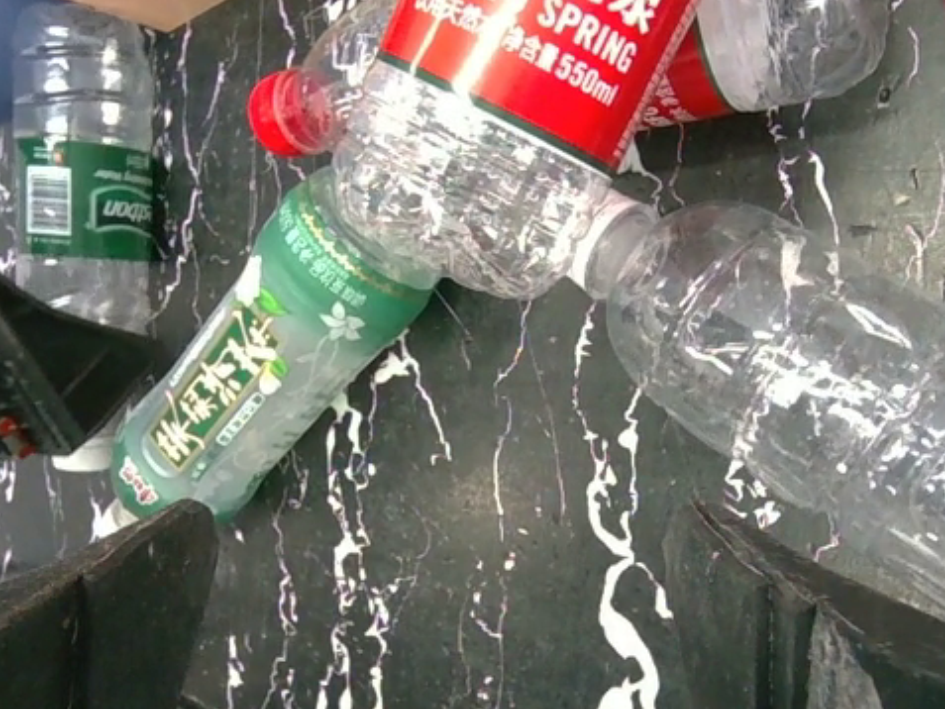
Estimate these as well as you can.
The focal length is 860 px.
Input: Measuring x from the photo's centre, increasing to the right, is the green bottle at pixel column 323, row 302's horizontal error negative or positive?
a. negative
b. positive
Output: a. negative
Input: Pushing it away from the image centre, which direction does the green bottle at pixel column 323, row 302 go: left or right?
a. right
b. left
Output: b. left
